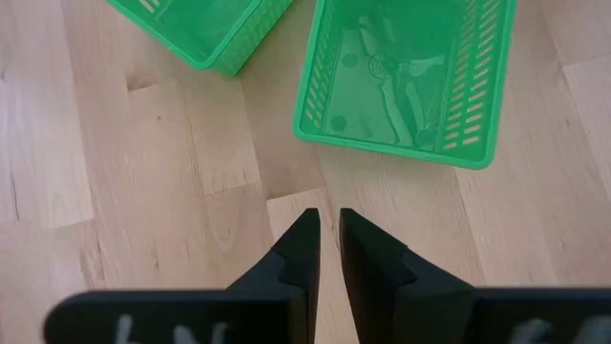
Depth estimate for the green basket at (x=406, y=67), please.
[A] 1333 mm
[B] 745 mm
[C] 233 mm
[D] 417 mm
C
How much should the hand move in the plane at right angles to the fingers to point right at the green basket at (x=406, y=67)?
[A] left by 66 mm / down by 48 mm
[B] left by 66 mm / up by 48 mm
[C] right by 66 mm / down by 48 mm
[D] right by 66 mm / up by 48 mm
D
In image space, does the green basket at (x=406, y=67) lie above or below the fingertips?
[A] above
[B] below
A
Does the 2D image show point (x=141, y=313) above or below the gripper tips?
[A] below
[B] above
A
